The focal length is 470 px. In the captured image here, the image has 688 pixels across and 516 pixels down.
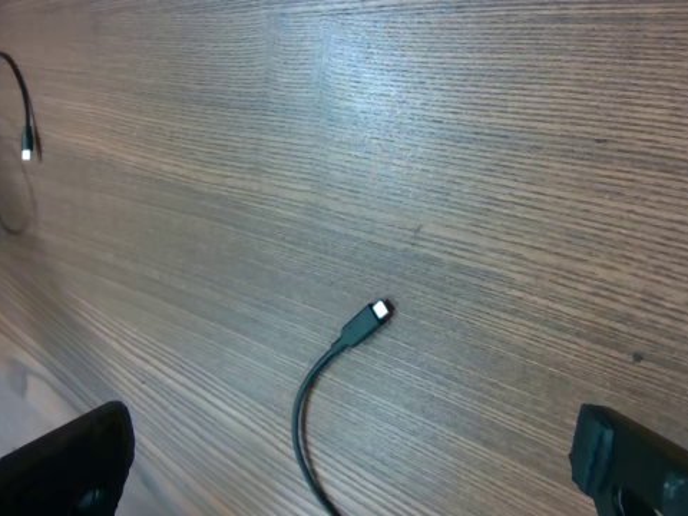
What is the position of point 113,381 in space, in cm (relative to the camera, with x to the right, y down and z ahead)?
(-18.7, 10.1, 38.3)

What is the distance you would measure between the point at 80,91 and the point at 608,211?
36.2 cm

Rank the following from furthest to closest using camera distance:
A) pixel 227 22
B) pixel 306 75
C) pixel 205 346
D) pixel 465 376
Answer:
pixel 205 346
pixel 227 22
pixel 306 75
pixel 465 376

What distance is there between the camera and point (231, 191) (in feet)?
0.908

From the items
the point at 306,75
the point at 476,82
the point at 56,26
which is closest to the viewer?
the point at 476,82

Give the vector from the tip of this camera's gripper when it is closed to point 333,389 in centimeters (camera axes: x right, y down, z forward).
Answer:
(-0.9, 3.7, 16.0)

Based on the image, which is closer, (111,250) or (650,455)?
(650,455)

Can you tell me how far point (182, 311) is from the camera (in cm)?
31.9

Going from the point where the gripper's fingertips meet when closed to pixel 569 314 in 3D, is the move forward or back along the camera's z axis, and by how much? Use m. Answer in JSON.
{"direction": "forward", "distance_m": 0.086}

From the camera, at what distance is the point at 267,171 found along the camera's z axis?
25.9cm

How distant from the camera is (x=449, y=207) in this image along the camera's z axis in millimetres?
203

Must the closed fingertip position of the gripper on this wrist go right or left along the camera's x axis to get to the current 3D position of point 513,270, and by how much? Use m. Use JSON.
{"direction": "right", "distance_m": 0.068}

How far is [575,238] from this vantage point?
176 mm

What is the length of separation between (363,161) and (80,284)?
0.289 m

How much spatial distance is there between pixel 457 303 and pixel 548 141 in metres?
0.078

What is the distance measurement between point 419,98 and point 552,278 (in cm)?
9.6

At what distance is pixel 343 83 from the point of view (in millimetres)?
224

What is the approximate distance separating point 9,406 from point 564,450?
56.7cm

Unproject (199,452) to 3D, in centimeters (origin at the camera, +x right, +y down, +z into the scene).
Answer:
(-10.2, 13.8, 33.2)

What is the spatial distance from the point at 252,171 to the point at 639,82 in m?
0.189

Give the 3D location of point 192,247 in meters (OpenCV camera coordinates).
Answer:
(-0.097, -0.007, 0.304)

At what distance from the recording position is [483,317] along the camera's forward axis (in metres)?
0.202

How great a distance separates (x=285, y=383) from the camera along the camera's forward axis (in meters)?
0.274

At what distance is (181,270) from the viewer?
0.314 meters

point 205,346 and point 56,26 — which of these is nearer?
point 205,346

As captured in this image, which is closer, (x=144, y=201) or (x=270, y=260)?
(x=270, y=260)

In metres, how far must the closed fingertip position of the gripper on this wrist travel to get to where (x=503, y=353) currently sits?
0.123
